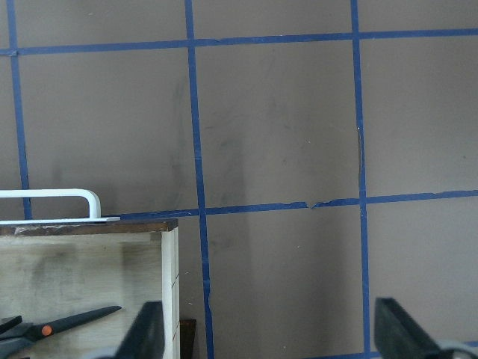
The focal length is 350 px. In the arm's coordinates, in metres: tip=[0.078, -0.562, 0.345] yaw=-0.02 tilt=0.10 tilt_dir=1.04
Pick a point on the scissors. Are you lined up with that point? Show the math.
Scissors: pixel (19, 336)
Going straight down, the gripper lands at: (238, 217)
Gap right in the picture ≈ -0.234 m
Gap up in the picture ≈ -0.103 m
Picture right, in the arm's axes = (cos(yaw), sin(yaw)) = (cos(-0.02), sin(-0.02)) = (1.000, -0.020)
Picture up, in the arm's axes = (-sin(yaw), cos(yaw)) = (0.020, 1.000)
Move = gap right * picture right + gap up * picture up = -0.234 * (1.000, -0.020) + (-0.103) * (0.020, 1.000) = (-0.236, -0.098) m
New position = tip + move = (0.078, -0.562) + (-0.236, -0.098) = (-0.158, -0.660) m
Distance to move = sqrt((-0.236)^2 + (-0.098)^2) = 0.256 m
Lined up (within 0.02 m)? 0.256 >= 0.02, so no
